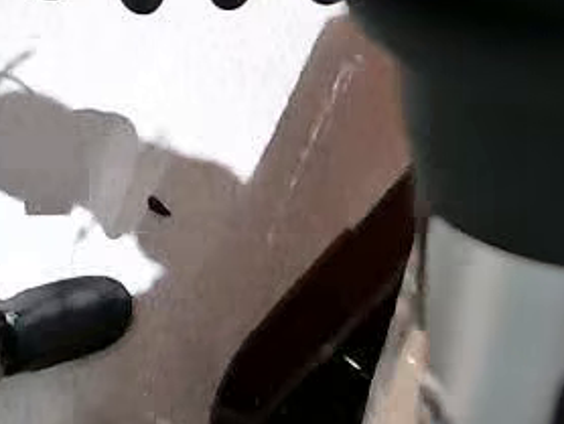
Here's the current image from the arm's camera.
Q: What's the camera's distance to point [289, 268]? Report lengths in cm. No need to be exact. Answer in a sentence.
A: From where the picture was taken, point [289, 268] is about 62 centimeters away.
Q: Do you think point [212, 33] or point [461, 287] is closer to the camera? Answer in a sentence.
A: Of point [212, 33] and point [461, 287], the shallower in depth is point [461, 287].
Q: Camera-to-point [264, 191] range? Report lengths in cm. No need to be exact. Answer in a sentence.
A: The z-distance from the camera to point [264, 191] is 61 centimeters.
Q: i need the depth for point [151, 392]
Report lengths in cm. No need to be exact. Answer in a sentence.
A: Looking through the camera, point [151, 392] is about 57 centimeters away.
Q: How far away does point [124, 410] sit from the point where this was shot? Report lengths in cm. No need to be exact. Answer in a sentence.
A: Point [124, 410] sits 56 centimeters from the camera.
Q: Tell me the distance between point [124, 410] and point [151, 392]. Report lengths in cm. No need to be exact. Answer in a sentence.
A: Measured in 3D, the distance from point [124, 410] to point [151, 392] is 3 centimeters.
